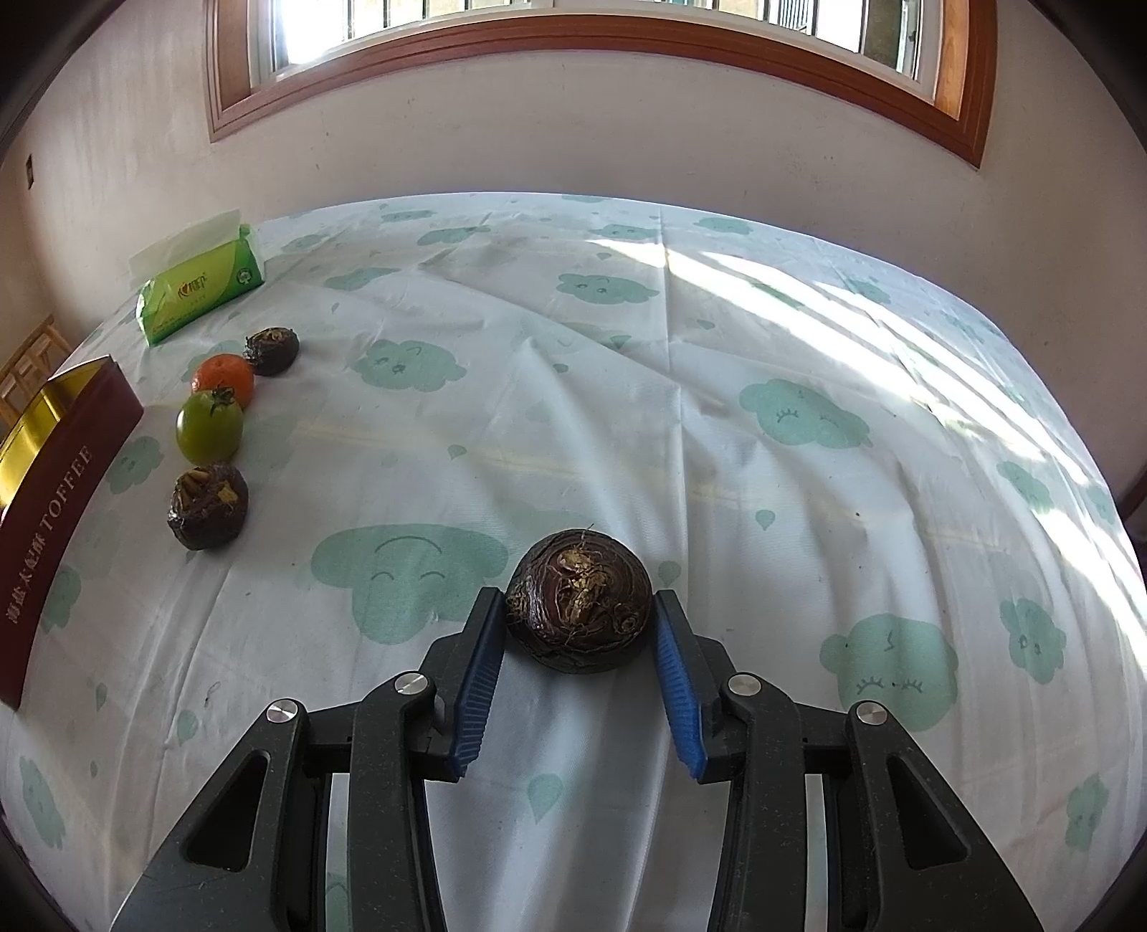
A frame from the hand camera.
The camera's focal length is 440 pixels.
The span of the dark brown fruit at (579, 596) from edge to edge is 4 cm.
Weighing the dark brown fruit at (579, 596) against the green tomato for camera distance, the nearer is the dark brown fruit.
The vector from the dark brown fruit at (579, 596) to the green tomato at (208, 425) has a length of 17 cm.
